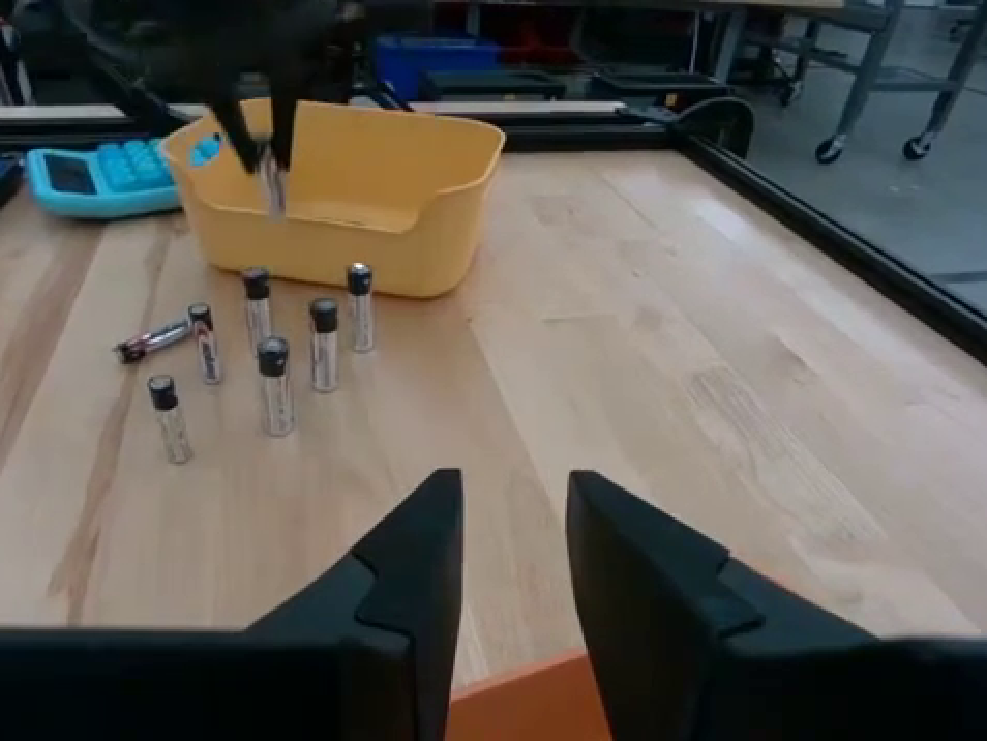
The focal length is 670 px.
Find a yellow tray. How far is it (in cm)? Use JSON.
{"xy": [394, 168], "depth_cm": 51.5}
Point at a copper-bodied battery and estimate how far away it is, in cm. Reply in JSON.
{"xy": [158, 383], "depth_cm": 27.3}
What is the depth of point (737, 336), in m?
0.41
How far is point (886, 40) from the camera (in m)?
2.73
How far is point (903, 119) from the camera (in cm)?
354.1
